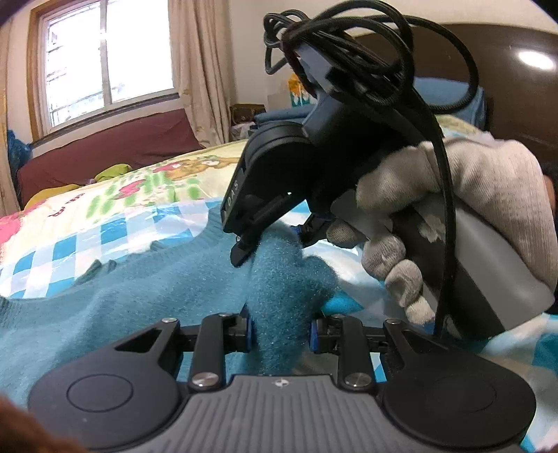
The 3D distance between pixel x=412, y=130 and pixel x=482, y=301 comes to 8.1 centimetres.
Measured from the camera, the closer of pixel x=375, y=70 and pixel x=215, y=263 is pixel x=375, y=70.
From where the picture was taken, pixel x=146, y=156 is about 167.7 centimetres away.
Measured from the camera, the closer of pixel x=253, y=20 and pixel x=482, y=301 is pixel x=482, y=301.
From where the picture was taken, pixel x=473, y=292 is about 8.5 centimetres away.
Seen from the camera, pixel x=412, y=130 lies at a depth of 10.0 centimetres.
